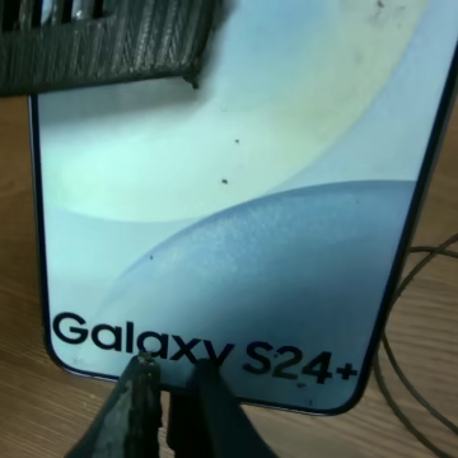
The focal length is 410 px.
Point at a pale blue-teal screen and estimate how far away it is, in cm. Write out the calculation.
Pixel: (223, 191)
Opposite edges: (37, 207), (420, 207)
Size in pixels = 420 - 37 = 383 px
Real size ≈ 7.1 cm
Distance = focal length * real size / size in pixels = 410 * 7.1 / 383 = 7.6 cm
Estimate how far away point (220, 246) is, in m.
0.080
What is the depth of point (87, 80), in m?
0.064
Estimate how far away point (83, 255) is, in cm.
8.5
